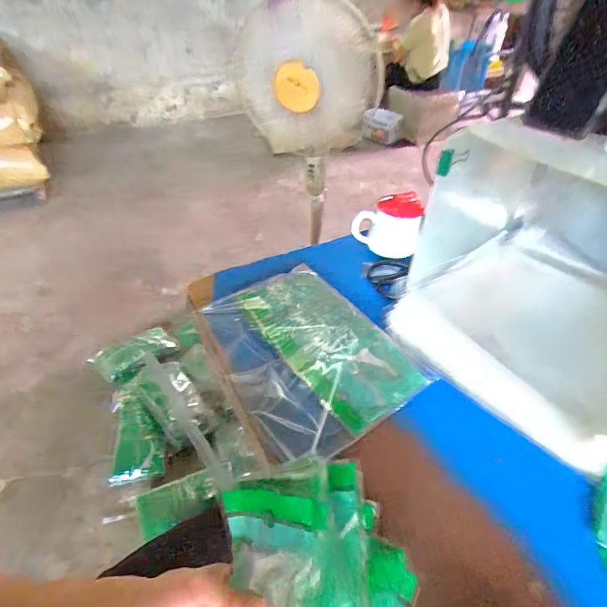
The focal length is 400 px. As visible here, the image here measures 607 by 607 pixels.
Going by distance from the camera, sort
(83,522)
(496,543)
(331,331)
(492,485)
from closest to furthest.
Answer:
(496,543)
(492,485)
(331,331)
(83,522)

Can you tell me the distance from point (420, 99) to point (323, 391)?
86.54 inches

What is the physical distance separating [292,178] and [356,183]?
34.2 centimetres

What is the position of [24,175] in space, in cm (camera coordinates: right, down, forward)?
(-161.6, -74.2, 233.1)

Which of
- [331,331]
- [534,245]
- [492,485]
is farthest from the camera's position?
[534,245]

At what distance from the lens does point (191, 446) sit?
3.782 feet

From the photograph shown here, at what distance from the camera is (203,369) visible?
52.90 inches

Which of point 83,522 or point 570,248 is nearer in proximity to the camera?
point 570,248

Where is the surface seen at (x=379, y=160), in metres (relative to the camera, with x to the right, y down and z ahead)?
(0.402, -0.758, 2.125)

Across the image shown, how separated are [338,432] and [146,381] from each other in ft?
3.224

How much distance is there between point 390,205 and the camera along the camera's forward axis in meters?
0.708

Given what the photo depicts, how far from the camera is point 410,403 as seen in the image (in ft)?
1.701

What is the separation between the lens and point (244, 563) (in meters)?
0.374

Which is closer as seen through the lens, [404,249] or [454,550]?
[454,550]

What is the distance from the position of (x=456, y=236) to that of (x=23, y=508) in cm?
134.0

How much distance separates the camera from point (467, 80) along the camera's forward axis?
7.288 ft

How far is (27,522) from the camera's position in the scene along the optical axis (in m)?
1.109

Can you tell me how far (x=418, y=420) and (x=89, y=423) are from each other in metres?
1.174

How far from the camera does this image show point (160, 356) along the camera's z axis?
1.411 metres

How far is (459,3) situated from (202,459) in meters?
2.558

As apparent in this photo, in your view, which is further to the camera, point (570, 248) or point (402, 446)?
point (570, 248)

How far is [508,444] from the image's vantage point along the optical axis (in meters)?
0.483

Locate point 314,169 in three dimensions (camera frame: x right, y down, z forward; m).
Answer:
(0.033, -0.407, 1.221)
